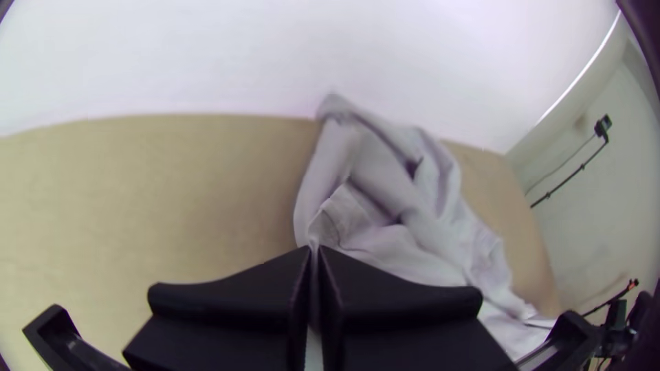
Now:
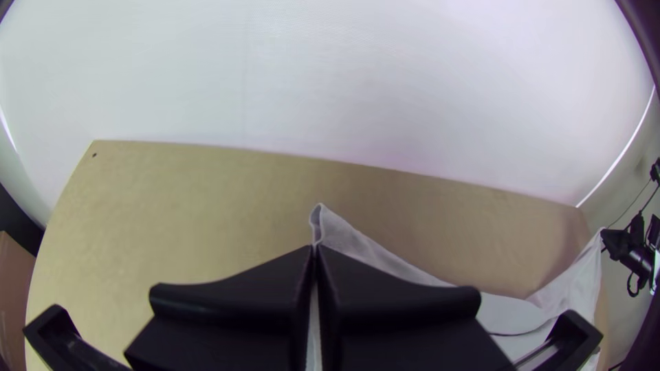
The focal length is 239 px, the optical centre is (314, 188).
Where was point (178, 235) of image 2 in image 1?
out of view
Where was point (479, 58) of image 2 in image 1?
out of view
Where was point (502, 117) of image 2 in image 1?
[266, 14]
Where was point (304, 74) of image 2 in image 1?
out of view
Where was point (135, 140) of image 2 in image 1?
out of view
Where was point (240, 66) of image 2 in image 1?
out of view
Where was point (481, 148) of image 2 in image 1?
[249, 67]
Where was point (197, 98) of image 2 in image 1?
out of view
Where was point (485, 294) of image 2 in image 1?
hidden
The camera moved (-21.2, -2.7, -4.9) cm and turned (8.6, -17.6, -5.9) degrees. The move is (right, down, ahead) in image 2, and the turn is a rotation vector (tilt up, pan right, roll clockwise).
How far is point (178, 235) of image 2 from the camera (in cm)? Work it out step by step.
In image 1: out of view, so can't triangulate
Depth ~ 17.0 cm
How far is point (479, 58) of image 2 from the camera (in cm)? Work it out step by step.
In image 1: out of view, so can't triangulate
Depth ~ 16.8 cm
